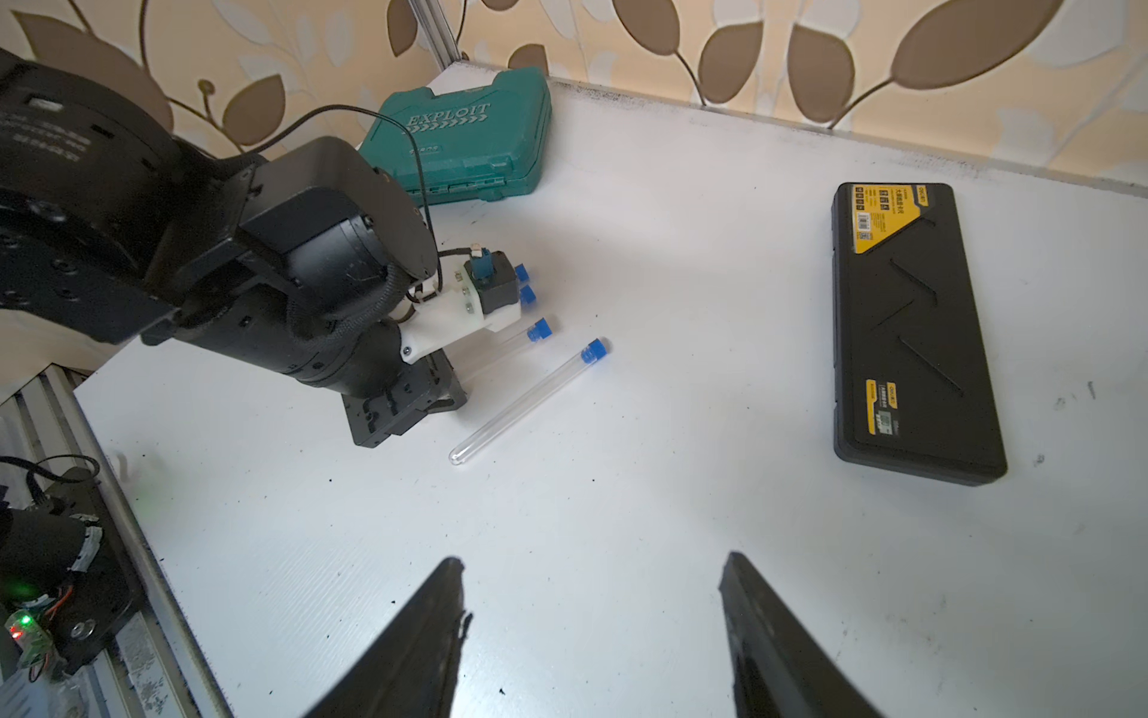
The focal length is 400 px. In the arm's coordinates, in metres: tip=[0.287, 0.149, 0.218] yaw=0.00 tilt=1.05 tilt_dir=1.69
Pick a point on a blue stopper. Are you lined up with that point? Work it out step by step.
Blue stopper: pixel (540, 330)
Where the gripper would land if it went straight down: (645, 612)
Offset right in the picture ≈ -0.086 m
Offset up in the picture ≈ 0.221 m
Picture right, in the arm's axes = (cos(yaw), sin(yaw)) = (cos(0.00), sin(0.00)) = (1.000, 0.000)
Picture up, in the arm's axes = (-sin(yaw), cos(yaw)) = (0.000, 1.000)
Move = offset right · picture right + offset up · picture up = -0.086 · (1.000, 0.000) + 0.221 · (0.000, 1.000) = (-0.086, 0.221) m
New position = tip + move = (0.287, 0.149) + (-0.086, 0.221) = (0.201, 0.370) m
Distance to move = √((-0.086)² + 0.221²) = 0.237 m
Lined up (within 0.02 m)? 0.237 ≥ 0.02, so no
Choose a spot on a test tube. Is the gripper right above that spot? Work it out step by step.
Test tube: pixel (588, 357)
Where the gripper would land if it went straight down: (645, 612)
Offset right in the picture ≈ -0.038 m
Offset up in the picture ≈ 0.185 m
Picture right, in the arm's axes = (cos(yaw), sin(yaw)) = (cos(0.00), sin(0.00)) = (1.000, 0.000)
Picture up, in the arm's axes = (-sin(yaw), cos(yaw)) = (0.000, 1.000)
Move = offset right · picture right + offset up · picture up = -0.038 · (1.000, 0.000) + 0.185 · (0.000, 1.000) = (-0.038, 0.185) m
New position = tip + move = (0.287, 0.149) + (-0.038, 0.185) = (0.249, 0.334) m
Distance to move = √((-0.038)² + 0.185²) = 0.189 m
Lined up (within 0.02 m)? 0.189 ≥ 0.02, so no
